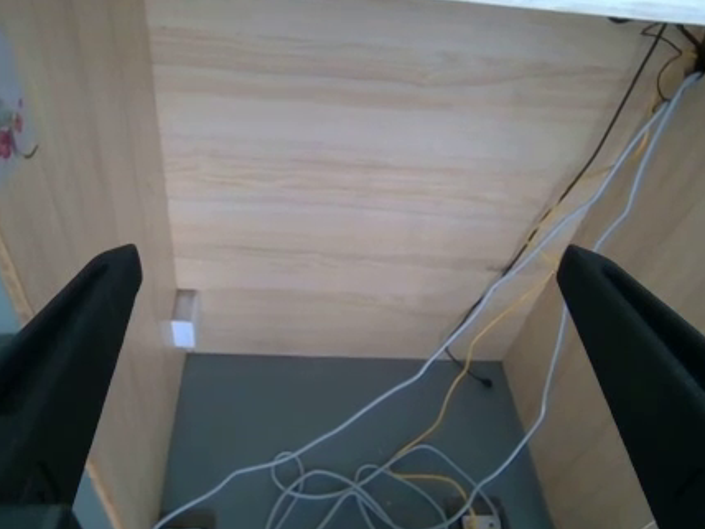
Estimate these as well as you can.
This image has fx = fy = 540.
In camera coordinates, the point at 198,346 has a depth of 44.8in.
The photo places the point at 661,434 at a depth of 3.8in.
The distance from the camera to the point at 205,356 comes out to 44.9in.
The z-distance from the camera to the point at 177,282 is 39.6in.
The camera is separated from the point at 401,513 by 39.5in.
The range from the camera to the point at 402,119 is 32.3in.
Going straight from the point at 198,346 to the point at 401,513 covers 20.7in.
